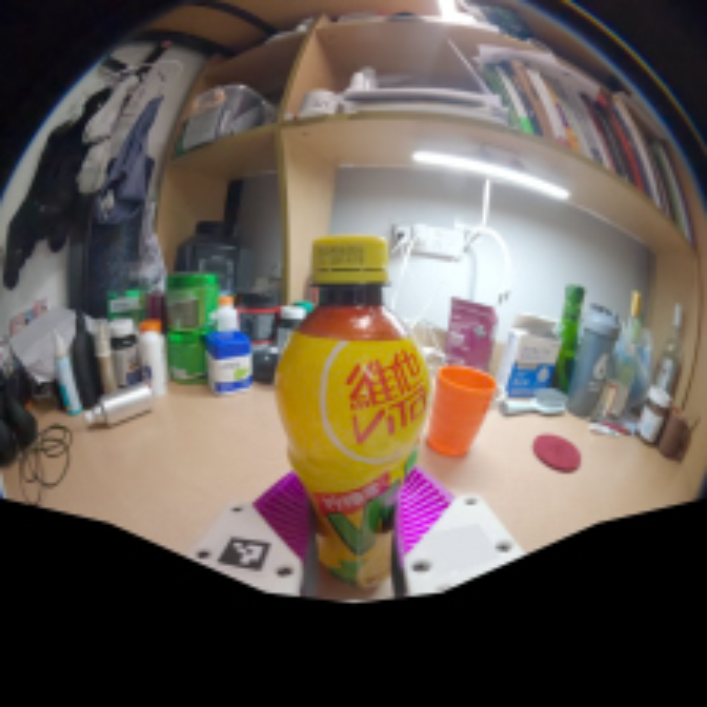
Query: Depth difference? the spot at pixel (228, 140) vs. the light wooden table at (175, 475). (in m) Return JSON.
Result: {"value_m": 0.183}
Query: Depth difference? the spot at pixel (184, 351) vs. the orange cup at (462, 408). (in m) Return JSON.
Result: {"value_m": 0.096}
Query: Depth difference? the spot at pixel (443, 329) vs. the spot at pixel (184, 456). (in m) Return JSON.
Result: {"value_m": 0.354}
Query: Depth difference? the spot at pixel (260, 389) vs. the plastic bottle at (358, 427). (in m) Return JSON.
Result: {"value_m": 0.339}
